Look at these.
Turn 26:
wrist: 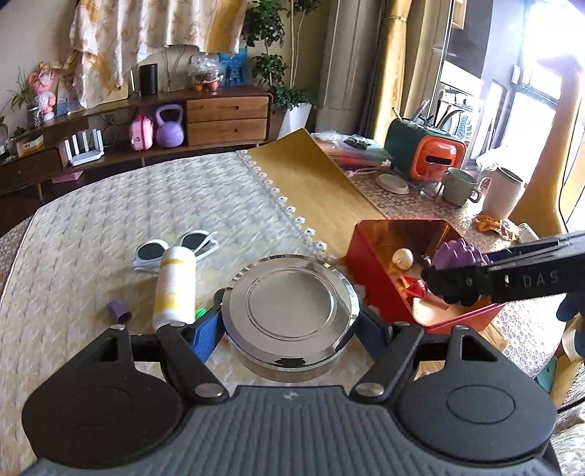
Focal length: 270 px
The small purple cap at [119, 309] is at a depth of 26.6 cm.
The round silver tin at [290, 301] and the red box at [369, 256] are 21.5 cm apart.
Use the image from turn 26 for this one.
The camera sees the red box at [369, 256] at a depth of 32.5 cm.
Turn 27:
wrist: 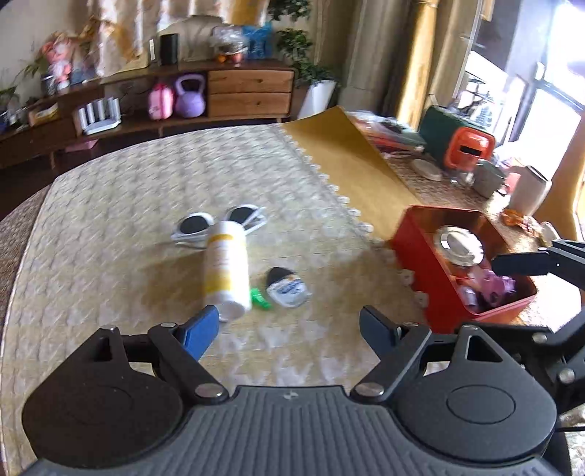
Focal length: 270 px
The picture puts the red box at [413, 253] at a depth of 32.5 cm.
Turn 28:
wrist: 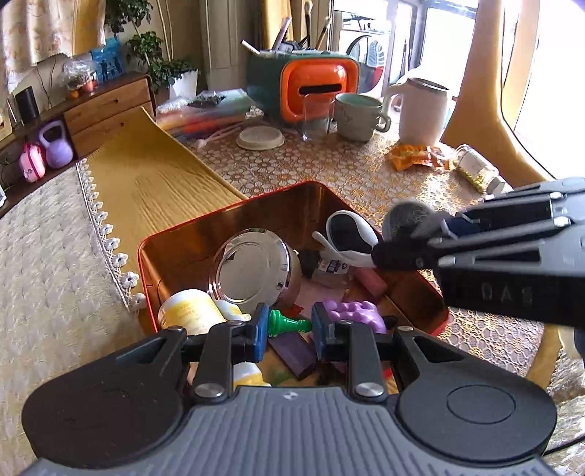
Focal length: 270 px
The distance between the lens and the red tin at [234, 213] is 24.1 cm.
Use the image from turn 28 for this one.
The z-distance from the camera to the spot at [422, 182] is 38.6 cm.
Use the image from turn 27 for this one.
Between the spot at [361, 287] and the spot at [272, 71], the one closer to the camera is the spot at [361, 287].
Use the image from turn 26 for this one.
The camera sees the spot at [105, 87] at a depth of 121.5 cm.
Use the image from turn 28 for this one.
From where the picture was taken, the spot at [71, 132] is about 101.3 cm away.
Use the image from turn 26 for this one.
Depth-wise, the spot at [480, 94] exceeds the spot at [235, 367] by 139.4 cm.
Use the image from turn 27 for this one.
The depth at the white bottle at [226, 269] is 26.1 cm.
